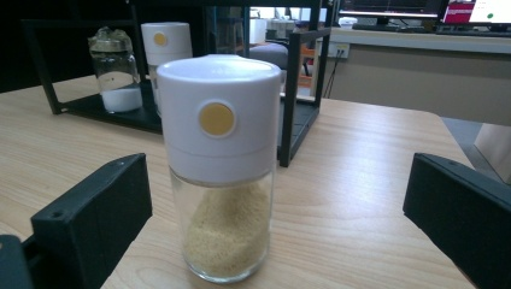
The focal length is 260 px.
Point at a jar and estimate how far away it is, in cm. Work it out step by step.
Pixel: (111, 49)
Edge pixels: (105, 26), (125, 111)
Size in the image = √((125 − 105)² + (111 − 26)²) = 87 px
True size ≈ 12.2 cm
Depth = focal length × true size ÷ size in the image = 260 × 12.2 ÷ 87 = 36.5 cm
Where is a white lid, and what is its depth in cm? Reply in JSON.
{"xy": [218, 88], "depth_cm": 10.3}
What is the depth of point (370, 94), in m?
1.56
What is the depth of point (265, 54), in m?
3.29
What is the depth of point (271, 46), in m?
3.32
